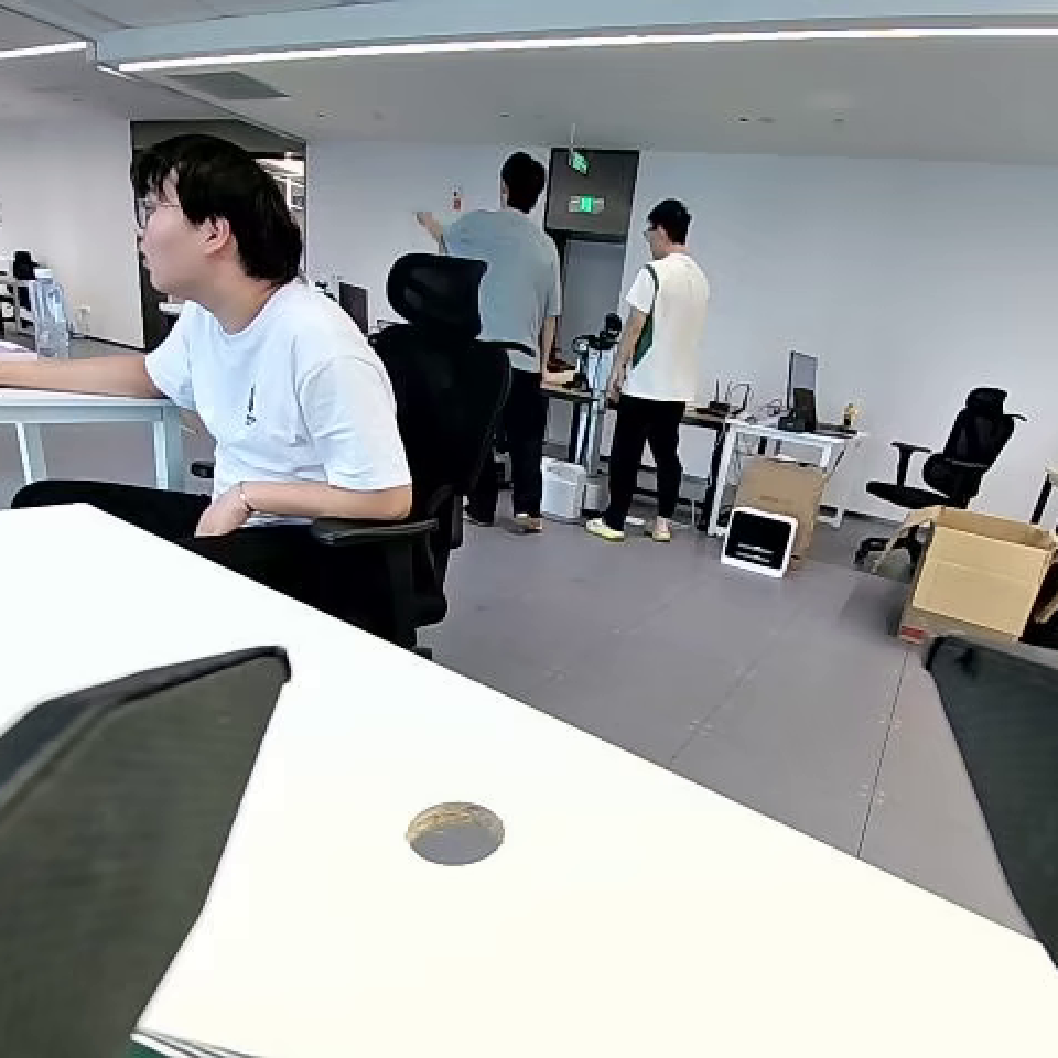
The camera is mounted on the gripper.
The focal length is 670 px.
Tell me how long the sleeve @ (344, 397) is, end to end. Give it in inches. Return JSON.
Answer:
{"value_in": 7.9}
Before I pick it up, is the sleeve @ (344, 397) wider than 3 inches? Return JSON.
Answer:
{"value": true}
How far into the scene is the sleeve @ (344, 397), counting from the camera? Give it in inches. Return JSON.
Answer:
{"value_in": 40.3}
